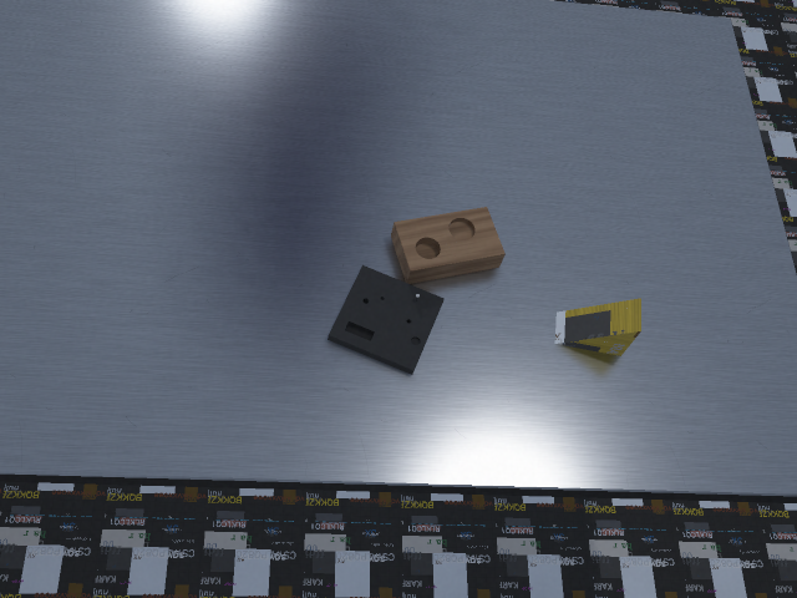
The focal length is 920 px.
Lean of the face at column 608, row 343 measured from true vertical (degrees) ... 0 deg
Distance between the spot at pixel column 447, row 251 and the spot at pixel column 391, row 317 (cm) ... 10.7 cm
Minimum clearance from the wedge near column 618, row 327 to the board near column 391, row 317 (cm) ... 13.8 cm
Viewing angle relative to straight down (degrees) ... 30 deg
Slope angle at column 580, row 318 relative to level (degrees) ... 39 deg
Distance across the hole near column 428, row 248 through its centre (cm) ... 3.0 cm
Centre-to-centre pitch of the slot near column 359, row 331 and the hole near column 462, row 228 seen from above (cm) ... 18.1 cm
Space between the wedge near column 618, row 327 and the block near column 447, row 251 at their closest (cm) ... 8.8 cm
